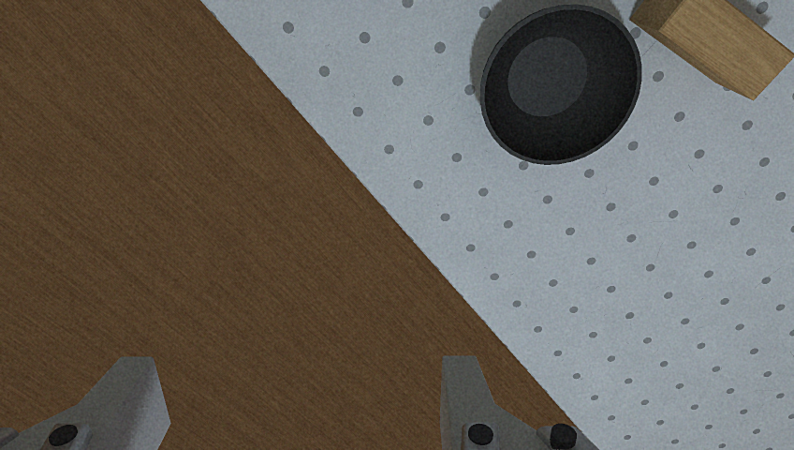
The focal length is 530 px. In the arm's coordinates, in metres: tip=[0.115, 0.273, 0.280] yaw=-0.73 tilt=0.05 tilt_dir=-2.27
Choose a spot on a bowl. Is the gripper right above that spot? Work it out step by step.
Bowl: at (560, 83)
Where the gripper would land: (366, 84)
Offset right in the image ~ 0.138 m
Offset up in the image ~ 0.000 m
Image right, in the arm's axes = (cos(yaw), sin(yaw)) = (cos(-0.73), sin(-0.73)) = (0.745, -0.667)
Image up, in the arm's axes = (-sin(yaw), cos(yaw)) = (0.667, 0.745)
Move = offset right * image right + offset up * image up = 0.138 * (0.745, -0.667) + 0.000 * (0.667, 0.745) = (0.103, -0.092) m
Target = tip + move = (0.115, 0.273) + (0.103, -0.092) = (0.218, 0.181) m
Length of the move = sqrt(0.103**2 + (-0.092)**2) = 0.138 m
Lined up (within 0.02 m)? 0.138 >= 0.02, so no
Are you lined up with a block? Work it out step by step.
Block: at (716, 41)
Where the gripper would land: (366, 84)
Offset right in the image ~ 0.216 m
Offset up in the image ~ 0.036 m
Image right, in the arm's axes = (cos(yaw), sin(yaw)) = (cos(-0.73), sin(-0.73)) = (0.745, -0.667)
Image up, in the arm's axes = (-sin(yaw), cos(yaw)) = (0.667, 0.745)
Move = offset right * image right + offset up * image up = 0.216 * (0.745, -0.667) + 0.036 * (0.667, 0.745) = (0.185, -0.117) m
Target = tip + move = (0.115, 0.273) + (0.185, -0.117) = (0.300, 0.156) m
Length of the move = sqrt(0.185**2 + (-0.117)**2) = 0.219 m
Lined up (within 0.02 m)? 0.219 >= 0.02, so no
